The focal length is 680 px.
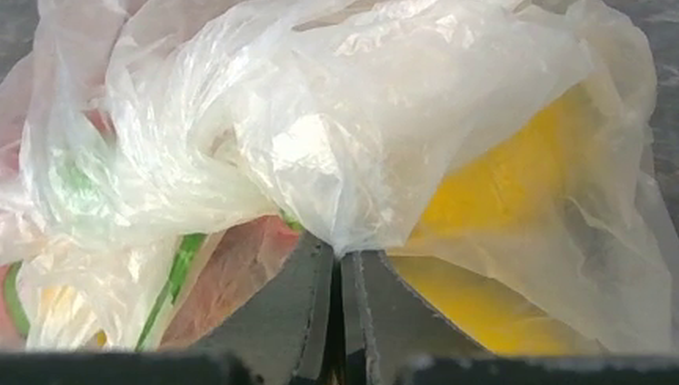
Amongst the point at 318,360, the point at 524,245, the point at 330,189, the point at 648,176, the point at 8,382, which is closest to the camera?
the point at 8,382

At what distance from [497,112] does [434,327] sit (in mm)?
55

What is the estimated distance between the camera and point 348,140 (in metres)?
0.12

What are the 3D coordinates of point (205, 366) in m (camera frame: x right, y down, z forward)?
(-0.007, 0.009, 0.035)

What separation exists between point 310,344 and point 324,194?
0.04 metres

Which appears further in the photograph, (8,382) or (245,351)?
(245,351)

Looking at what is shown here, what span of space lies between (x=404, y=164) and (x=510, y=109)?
0.079 feet

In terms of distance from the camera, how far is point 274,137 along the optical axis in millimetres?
131

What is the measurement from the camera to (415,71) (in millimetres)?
124

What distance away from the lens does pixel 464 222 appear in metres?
0.16

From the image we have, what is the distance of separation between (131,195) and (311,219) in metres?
0.06

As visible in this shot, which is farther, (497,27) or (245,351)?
(497,27)

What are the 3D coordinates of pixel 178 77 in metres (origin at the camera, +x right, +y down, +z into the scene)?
(-0.037, -0.027, 0.156)

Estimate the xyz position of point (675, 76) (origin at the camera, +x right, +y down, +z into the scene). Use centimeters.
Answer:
(11.3, -3.9, 22.5)

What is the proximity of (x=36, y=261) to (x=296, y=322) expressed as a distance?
0.15 meters

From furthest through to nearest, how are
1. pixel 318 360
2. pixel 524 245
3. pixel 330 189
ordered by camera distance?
pixel 524 245, pixel 330 189, pixel 318 360

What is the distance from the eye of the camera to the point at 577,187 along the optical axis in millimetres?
175

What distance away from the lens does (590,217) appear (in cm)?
17.8

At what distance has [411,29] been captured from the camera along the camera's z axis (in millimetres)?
127

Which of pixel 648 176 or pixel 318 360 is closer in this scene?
pixel 318 360

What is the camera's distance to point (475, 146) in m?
0.13

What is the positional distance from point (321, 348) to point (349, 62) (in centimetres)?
6.3

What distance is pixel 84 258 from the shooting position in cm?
19.9
